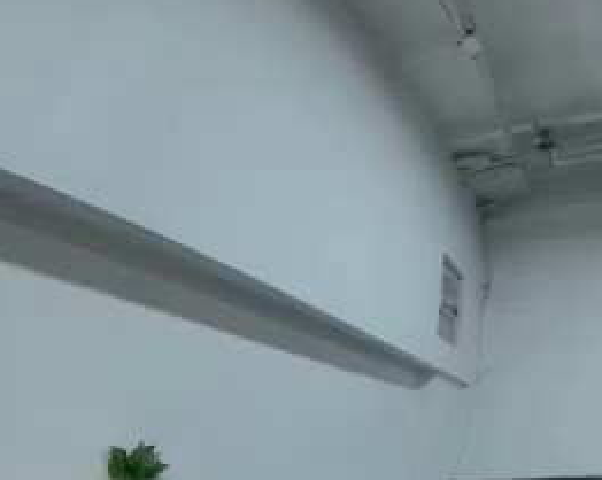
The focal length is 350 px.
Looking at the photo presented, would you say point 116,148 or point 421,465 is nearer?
point 116,148

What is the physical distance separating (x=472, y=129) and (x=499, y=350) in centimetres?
177.9

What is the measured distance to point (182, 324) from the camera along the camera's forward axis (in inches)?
41.03

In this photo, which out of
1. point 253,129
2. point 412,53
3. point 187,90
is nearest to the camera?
point 187,90

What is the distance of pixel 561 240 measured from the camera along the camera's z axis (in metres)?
2.739

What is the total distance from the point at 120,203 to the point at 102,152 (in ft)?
0.449

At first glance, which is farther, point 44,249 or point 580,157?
point 580,157

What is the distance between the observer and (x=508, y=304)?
276.4cm

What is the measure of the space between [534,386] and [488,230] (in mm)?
1581

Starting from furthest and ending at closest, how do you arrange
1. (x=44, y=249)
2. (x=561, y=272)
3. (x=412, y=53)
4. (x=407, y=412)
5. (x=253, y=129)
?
(x=561, y=272) → (x=412, y=53) → (x=407, y=412) → (x=253, y=129) → (x=44, y=249)

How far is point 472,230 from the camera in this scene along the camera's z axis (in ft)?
9.777

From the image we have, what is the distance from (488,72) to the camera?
2086 mm

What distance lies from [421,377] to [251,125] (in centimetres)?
188.7

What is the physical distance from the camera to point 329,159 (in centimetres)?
152.6

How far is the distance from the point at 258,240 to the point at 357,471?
1.332 metres

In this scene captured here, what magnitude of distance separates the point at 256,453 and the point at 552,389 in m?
2.374

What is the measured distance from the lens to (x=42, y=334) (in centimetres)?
74.4

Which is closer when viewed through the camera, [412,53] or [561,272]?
[412,53]

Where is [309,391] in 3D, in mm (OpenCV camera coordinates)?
(37, 644, 1385)

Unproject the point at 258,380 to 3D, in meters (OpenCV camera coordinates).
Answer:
(-0.160, 0.513, 1.204)

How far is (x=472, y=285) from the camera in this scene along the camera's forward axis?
9.015 feet

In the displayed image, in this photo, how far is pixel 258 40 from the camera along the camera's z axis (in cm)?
134.8

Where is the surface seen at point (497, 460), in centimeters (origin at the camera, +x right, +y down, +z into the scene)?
(155.9, 158.9, 207.8)
